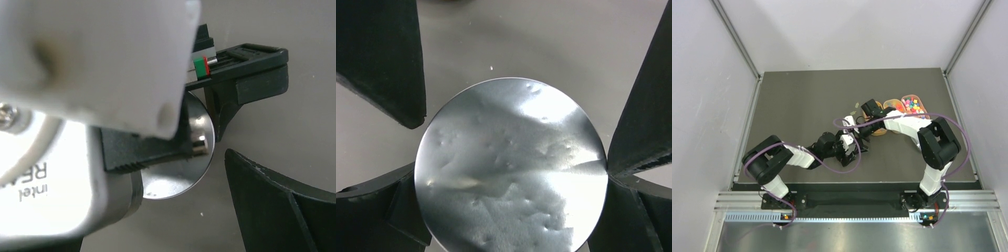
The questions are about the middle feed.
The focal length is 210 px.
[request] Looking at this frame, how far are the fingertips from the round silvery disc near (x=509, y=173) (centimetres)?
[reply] I estimate 6.8 cm.
